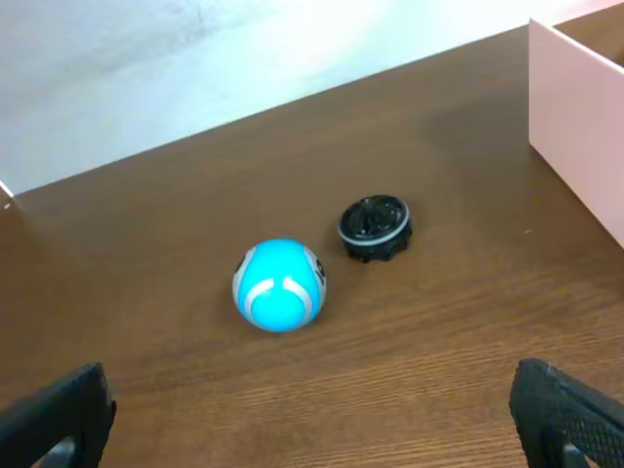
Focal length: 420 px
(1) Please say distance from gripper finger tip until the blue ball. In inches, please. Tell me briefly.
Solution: Distance from the claw tips to the blue ball is estimated at 6.2 in.
